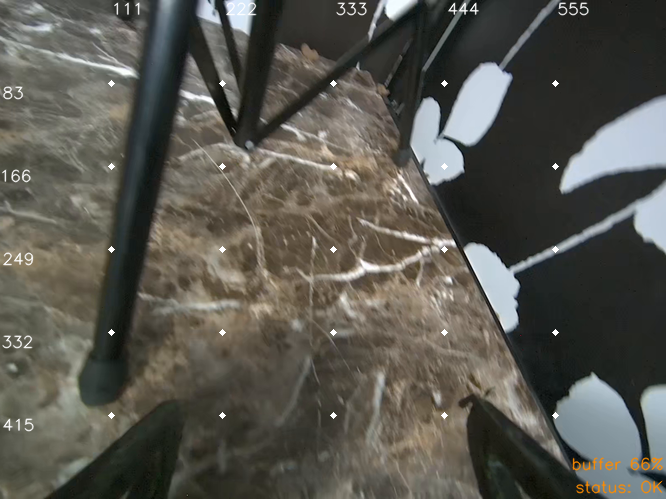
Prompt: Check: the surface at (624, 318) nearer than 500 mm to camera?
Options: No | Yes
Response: Yes

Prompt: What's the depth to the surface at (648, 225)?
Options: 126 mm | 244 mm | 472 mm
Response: 244 mm

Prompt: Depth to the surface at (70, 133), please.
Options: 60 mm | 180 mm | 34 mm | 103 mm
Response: 180 mm

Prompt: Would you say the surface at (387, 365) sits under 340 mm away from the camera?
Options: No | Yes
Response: Yes

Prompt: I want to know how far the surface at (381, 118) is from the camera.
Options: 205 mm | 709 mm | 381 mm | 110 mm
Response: 381 mm

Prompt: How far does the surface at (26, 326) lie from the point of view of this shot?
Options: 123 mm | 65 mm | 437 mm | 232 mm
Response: 123 mm

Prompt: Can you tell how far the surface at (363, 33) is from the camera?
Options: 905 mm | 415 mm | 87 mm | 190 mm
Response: 415 mm

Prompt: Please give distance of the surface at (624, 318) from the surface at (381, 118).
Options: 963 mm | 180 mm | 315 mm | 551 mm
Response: 315 mm

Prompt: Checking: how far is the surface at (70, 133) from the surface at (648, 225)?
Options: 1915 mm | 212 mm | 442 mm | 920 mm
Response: 442 mm

